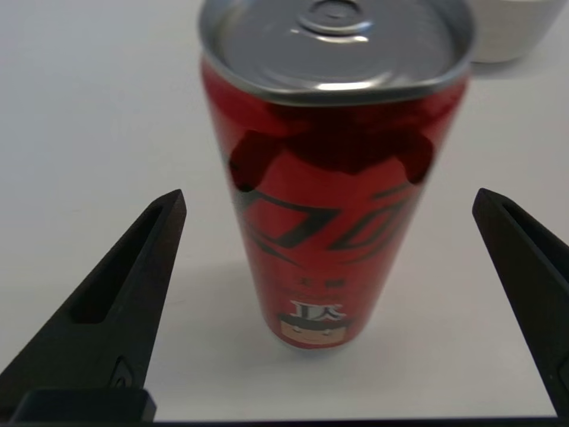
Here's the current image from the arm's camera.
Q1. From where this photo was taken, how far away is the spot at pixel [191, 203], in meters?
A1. I'd estimate 0.245 meters.

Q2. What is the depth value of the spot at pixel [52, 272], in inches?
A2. Somewhere near 8.7 inches.

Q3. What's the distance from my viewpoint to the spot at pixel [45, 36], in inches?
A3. It's about 13.7 inches away.

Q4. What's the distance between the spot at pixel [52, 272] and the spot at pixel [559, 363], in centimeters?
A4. Approximately 23.9 centimeters.

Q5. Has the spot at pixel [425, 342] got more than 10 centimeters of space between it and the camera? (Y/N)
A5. Y

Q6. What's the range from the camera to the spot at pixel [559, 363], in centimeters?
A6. Somewhere near 7.9 centimeters.

